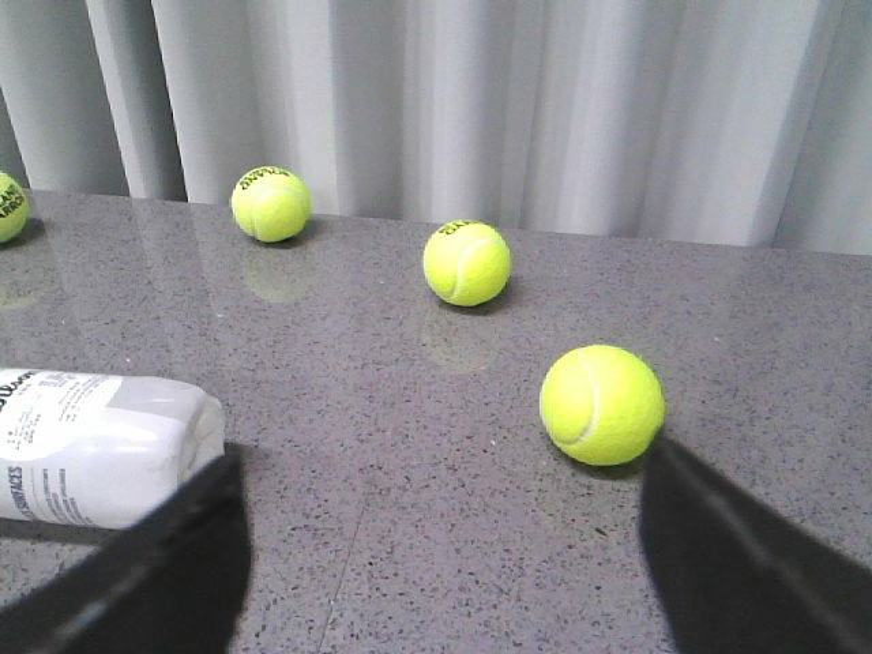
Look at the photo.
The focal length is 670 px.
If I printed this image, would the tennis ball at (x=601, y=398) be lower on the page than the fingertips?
No

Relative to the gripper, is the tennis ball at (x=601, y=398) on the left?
No

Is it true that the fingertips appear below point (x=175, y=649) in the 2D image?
No

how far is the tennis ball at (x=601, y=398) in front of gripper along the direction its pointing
0.218 m

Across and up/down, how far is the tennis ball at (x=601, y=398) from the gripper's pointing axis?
Right 0.085 m and down 0.096 m

